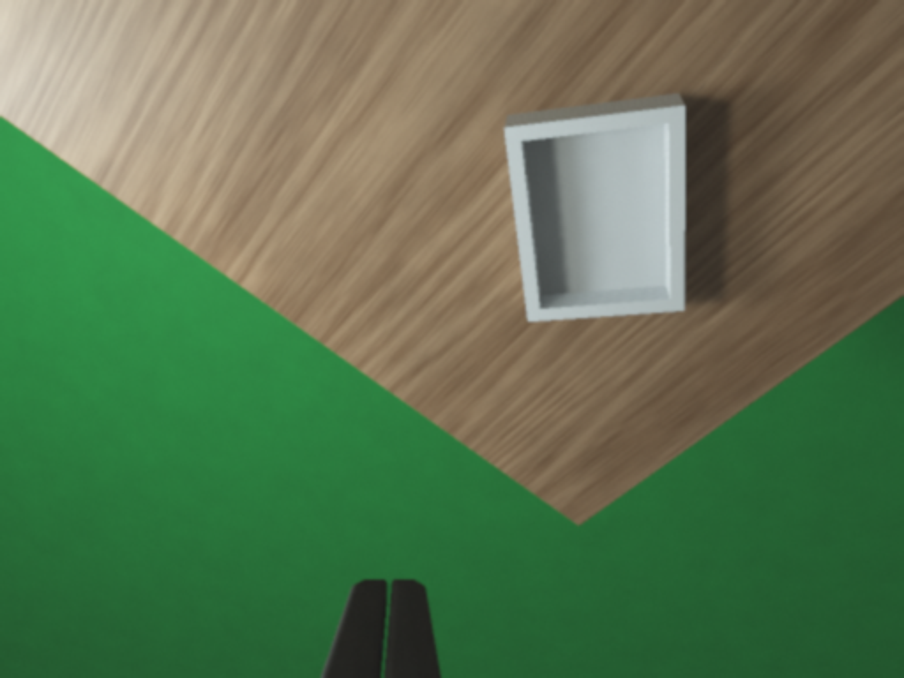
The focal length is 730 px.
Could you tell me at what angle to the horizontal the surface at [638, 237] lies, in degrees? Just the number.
0
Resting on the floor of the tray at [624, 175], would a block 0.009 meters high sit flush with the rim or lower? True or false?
True
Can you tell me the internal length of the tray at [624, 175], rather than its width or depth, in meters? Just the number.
0.109
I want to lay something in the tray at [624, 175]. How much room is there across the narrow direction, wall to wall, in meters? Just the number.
0.081
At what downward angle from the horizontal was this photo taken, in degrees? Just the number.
57
